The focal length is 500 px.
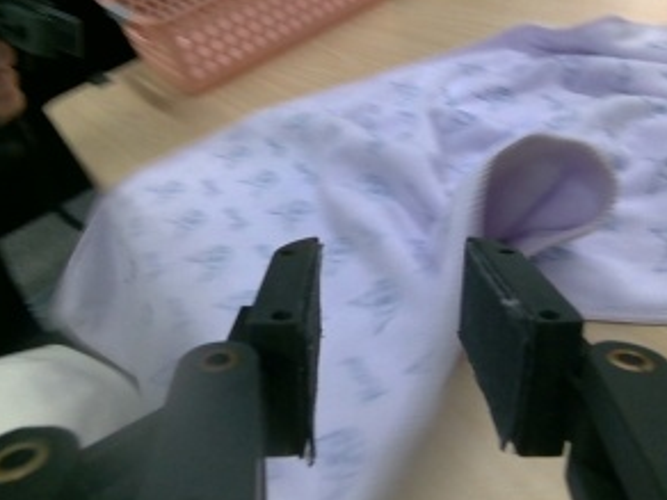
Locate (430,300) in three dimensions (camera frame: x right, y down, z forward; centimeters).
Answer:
(4.8, 2.5, 24.5)

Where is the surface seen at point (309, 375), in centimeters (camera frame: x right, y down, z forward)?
(-0.4, 1.9, 7.6)

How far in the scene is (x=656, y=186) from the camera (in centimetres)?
26.5

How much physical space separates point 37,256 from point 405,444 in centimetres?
173.7

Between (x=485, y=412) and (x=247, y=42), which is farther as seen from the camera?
(x=247, y=42)

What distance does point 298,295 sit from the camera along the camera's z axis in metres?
0.082

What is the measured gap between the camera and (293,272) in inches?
3.58

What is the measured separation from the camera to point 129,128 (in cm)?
50.1

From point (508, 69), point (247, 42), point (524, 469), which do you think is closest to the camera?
point (524, 469)

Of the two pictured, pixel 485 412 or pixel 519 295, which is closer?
pixel 519 295

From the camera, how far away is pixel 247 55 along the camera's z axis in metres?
0.521

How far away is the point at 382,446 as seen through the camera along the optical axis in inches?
8.10

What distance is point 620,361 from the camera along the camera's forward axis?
2.58 inches

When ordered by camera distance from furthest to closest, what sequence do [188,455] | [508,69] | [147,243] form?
[508,69] > [147,243] > [188,455]

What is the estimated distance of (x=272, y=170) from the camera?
370mm

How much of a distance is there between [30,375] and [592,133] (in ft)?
1.258

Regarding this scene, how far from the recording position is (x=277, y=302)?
8.0cm

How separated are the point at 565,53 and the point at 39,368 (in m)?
0.432

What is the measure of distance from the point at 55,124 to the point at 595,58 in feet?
1.788

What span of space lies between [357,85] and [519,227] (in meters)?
0.245

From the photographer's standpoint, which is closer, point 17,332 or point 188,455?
point 188,455

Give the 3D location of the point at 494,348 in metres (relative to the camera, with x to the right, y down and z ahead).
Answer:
(0.026, 0.016, 0.080)

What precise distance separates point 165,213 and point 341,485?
0.220 metres
